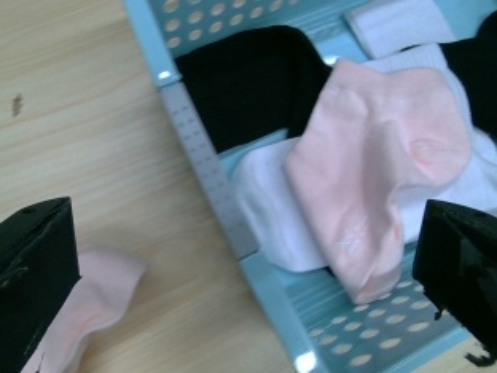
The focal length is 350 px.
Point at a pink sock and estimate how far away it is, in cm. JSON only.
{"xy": [383, 142], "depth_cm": 20.1}
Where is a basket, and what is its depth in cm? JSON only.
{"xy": [351, 343], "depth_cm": 16.0}
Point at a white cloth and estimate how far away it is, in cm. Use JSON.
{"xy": [392, 24], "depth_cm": 25.3}
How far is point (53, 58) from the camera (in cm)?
23.6
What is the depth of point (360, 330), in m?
0.17
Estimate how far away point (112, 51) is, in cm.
24.0
